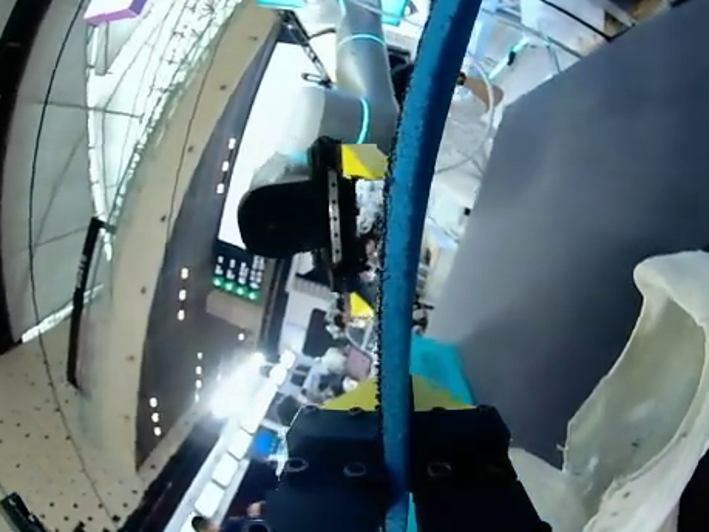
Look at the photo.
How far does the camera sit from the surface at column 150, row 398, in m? about 5.540 meters
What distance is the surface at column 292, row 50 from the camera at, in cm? about 555.7 centimeters
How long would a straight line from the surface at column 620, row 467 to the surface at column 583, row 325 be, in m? about 0.184 meters
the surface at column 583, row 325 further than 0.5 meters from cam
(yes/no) no
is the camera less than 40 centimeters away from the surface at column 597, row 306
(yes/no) yes
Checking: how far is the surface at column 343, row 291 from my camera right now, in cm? about 28.7 centimeters
